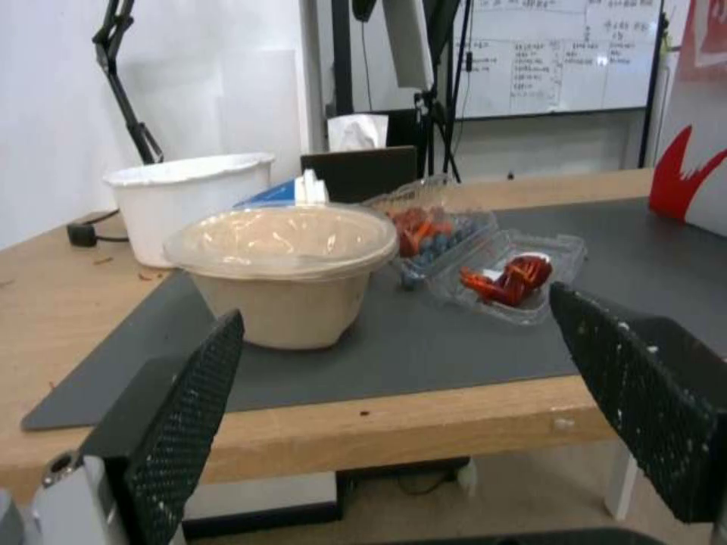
Checking pixel <600, 511> against pixel <475, 23>, the one with less depth is pixel <600, 511>.
The front-to-back separation from pixel <46, 147> back to pixel <486, 91> is 174.8 cm.
Between pixel <599, 142> and pixel <669, 254>, the nearer to the camera turns out to be pixel <669, 254>.
Pixel <207, 361> is at a depth of 9.6 cm.
